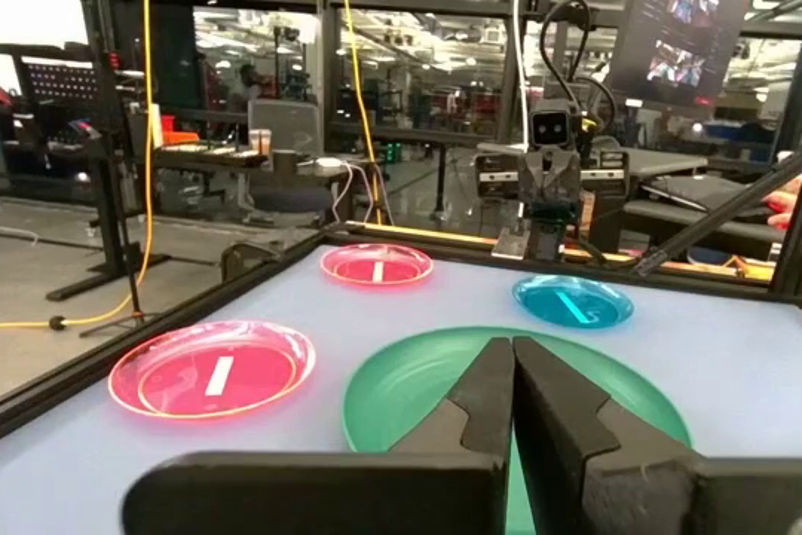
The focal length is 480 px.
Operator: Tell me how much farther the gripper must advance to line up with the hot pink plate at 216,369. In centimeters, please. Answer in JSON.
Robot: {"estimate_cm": 26.3}
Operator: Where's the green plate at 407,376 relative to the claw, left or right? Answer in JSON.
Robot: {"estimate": "left"}
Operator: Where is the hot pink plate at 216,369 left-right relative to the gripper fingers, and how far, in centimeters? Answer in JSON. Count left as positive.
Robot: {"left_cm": 22.5}
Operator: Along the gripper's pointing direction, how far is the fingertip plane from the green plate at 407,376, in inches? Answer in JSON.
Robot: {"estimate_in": 10.5}
